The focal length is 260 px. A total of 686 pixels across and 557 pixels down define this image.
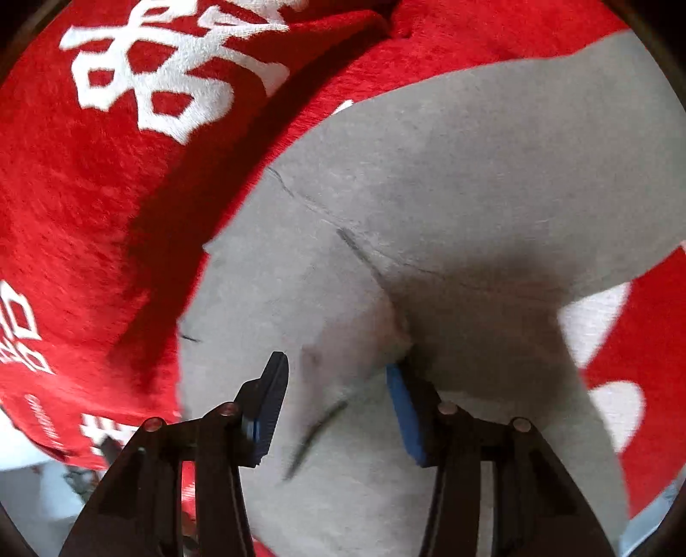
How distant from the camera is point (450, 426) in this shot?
0.07 meters

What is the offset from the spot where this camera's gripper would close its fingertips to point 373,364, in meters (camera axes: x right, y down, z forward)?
(0.019, 0.003, 0.009)

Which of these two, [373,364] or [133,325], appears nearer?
[373,364]

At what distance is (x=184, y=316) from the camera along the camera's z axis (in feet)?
0.95

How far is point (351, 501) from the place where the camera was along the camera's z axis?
0.484 feet

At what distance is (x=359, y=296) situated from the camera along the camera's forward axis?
14.2cm

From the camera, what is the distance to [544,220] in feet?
0.28

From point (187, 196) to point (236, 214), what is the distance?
5.1cm

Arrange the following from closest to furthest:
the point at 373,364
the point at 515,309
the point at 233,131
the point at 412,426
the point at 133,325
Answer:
the point at 412,426, the point at 515,309, the point at 373,364, the point at 233,131, the point at 133,325

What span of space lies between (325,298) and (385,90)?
0.14m

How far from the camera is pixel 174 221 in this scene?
211 millimetres

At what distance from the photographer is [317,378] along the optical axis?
0.16 m

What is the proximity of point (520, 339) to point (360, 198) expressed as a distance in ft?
0.36

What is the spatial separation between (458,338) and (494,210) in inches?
2.39

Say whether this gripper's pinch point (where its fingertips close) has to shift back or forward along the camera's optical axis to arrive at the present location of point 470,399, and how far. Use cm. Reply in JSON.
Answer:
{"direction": "back", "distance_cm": 2.3}

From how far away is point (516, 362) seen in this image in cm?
9.6

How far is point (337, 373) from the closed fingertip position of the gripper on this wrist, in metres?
0.03

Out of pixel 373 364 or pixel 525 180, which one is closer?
pixel 525 180

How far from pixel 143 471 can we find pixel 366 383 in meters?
0.12

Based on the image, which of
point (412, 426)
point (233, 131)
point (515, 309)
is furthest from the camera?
point (233, 131)

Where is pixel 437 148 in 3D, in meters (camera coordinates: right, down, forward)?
(0.050, -0.071, 0.111)

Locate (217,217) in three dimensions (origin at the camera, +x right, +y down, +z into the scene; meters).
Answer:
(-0.119, -0.074, 0.238)

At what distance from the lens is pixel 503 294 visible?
9.9 cm

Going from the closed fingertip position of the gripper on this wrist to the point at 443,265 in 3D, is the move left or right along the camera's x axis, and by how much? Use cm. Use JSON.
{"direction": "right", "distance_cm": 4.8}

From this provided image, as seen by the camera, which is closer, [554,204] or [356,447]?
[554,204]

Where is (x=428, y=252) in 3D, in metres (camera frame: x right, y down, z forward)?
(0.043, -0.018, 0.119)

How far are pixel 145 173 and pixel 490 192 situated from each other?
0.769 ft
